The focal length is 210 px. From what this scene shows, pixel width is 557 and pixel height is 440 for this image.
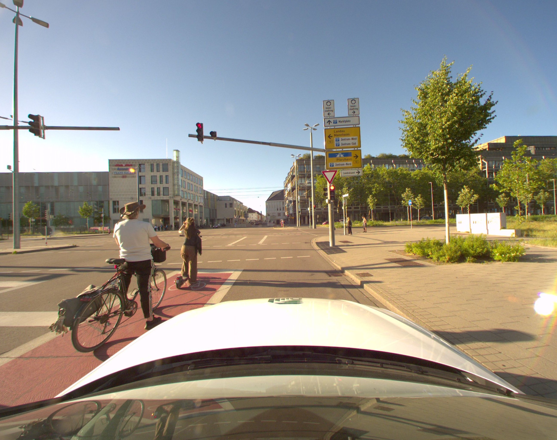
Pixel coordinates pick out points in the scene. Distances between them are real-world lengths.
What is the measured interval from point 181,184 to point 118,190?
16.8m

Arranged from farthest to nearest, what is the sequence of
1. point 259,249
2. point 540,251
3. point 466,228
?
1. point 466,228
2. point 259,249
3. point 540,251

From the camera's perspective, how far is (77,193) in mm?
59551

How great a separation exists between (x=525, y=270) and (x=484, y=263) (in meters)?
0.88

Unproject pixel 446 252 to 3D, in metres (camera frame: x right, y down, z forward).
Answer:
(4.85, 0.99, 6.17)

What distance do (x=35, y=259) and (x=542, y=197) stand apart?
256 feet

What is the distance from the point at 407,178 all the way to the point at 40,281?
229ft

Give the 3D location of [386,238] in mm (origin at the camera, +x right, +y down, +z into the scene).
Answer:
(6733, 1285, 13545)

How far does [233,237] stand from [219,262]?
12.3 metres

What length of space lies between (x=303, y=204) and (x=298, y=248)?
6222 cm

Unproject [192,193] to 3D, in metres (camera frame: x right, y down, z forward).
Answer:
(-33.15, -9.27, 76.73)

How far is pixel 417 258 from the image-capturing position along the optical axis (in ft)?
22.7

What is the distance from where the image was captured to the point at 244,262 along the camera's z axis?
7499mm

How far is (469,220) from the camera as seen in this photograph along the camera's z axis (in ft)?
50.3

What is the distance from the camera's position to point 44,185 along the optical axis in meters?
59.0

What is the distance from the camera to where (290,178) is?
2745 inches

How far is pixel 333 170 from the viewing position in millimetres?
11243

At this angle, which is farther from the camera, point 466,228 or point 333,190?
point 333,190

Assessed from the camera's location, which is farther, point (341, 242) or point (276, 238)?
point (276, 238)

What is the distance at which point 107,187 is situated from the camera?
199ft

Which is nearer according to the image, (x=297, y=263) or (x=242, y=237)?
(x=297, y=263)

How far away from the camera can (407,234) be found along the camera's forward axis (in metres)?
15.5

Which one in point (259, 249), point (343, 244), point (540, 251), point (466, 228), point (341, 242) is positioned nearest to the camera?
point (540, 251)
